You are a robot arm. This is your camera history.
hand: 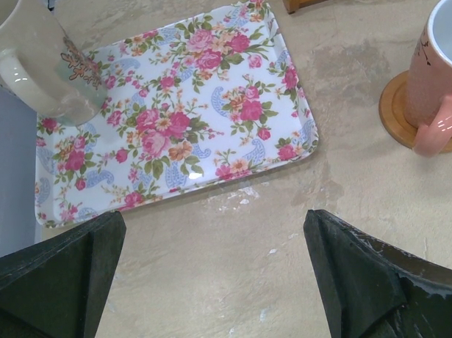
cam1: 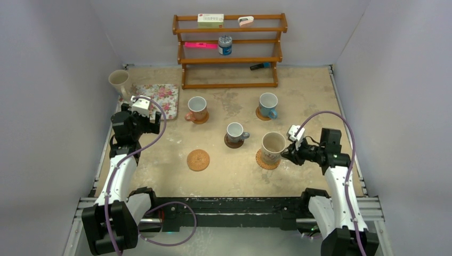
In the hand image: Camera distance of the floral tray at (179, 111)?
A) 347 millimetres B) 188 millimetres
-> A)
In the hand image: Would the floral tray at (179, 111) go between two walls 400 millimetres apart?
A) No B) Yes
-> B)
